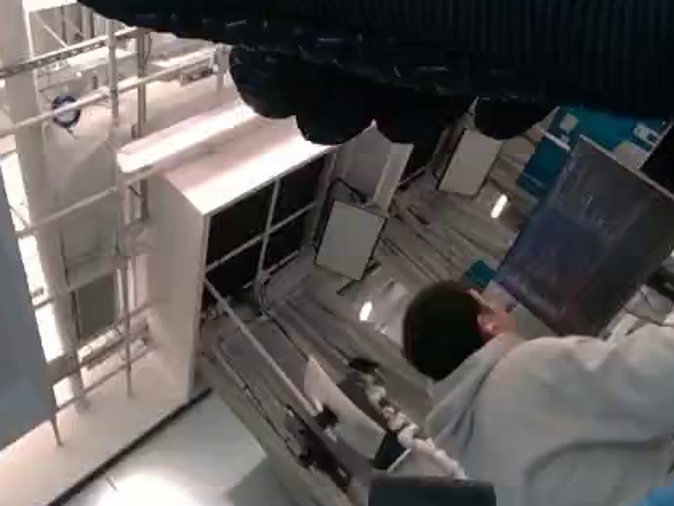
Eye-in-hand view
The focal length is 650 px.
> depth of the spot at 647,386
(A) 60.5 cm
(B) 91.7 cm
(B)
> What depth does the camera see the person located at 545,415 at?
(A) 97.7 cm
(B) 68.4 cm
(A)
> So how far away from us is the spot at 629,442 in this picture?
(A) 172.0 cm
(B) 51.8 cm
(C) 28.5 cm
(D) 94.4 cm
(D)
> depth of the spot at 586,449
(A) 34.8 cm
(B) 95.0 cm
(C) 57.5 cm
(B)
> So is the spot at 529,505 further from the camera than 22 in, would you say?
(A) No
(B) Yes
(B)
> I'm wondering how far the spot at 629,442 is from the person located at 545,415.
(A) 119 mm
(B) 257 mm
(A)
